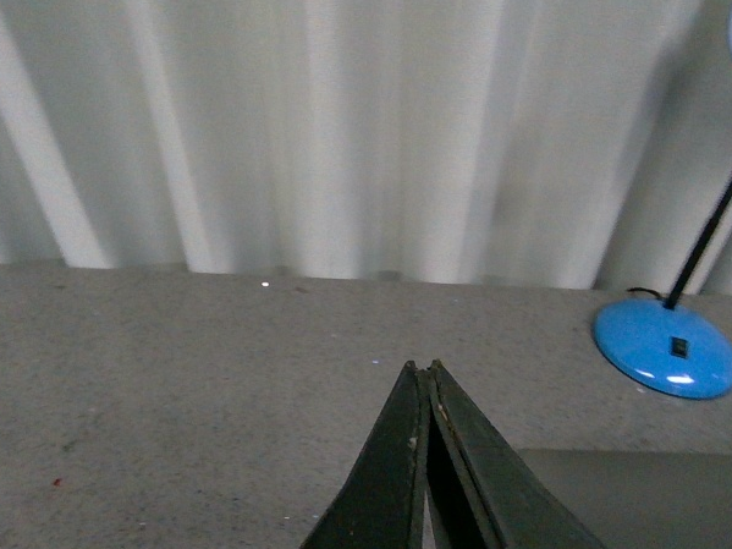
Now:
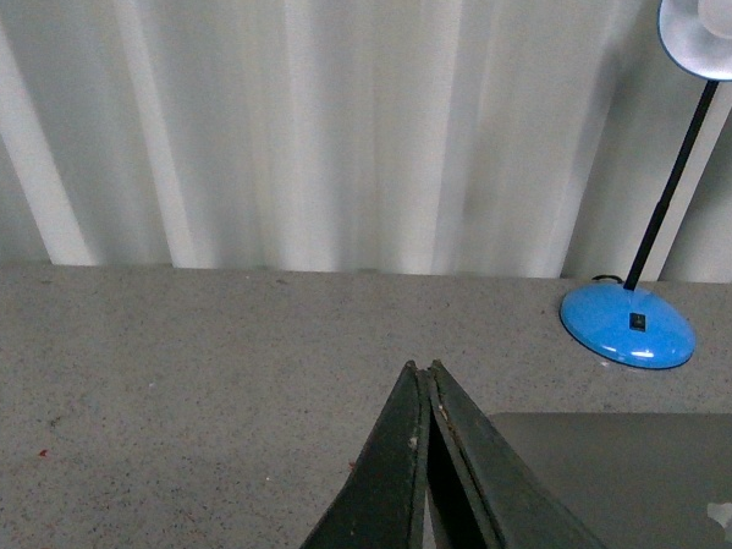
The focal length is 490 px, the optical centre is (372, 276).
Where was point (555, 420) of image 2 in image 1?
[589, 458]
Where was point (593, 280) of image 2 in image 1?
[628, 293]
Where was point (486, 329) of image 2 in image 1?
[515, 348]
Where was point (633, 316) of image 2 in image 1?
[674, 340]
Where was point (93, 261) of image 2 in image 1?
[108, 263]
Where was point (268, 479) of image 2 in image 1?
[286, 519]
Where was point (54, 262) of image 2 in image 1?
[67, 264]
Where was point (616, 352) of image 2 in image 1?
[653, 378]
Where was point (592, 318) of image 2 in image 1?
[628, 339]
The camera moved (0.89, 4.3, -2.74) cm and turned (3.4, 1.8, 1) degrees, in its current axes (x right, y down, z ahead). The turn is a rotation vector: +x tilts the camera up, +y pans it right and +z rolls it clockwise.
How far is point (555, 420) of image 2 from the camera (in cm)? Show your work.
Match in image 1: (589, 458)
Lens distortion: small
Corrected for the turn = (589, 458) rotated by (-3.4, -1.8, -1) degrees = (579, 485)
Disparity in y = 485 - 420 = 65 px
Pixels from centre = 485 - 276 = 209 px
Depth = (focal length × move down - pixels from centre × move ahead) / disparity = (490 × 4.3 - 209 × (-2.74)) / 65 = (2107 - (-572.66)) / 65 = 2679.66 / 65 = 41.2 cm
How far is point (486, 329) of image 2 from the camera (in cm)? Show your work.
Match in image 1: (515, 348)
Lens distortion: small
Corrected for the turn = (515, 348) rotated by (-3.4, -1.8, -1) degrees = (501, 375)
Disparity in y = 375 - 329 = 46 px
Pixels from centre = 375 - 276 = 99 px
Depth = (focal length × move down - pixels from centre × move ahead) / disparity = (490 × 4.3 - 99 × (-2.74)) / 46 = (2107 - (-271.26)) / 46 = 2378.26 / 46 = 51.7 cm
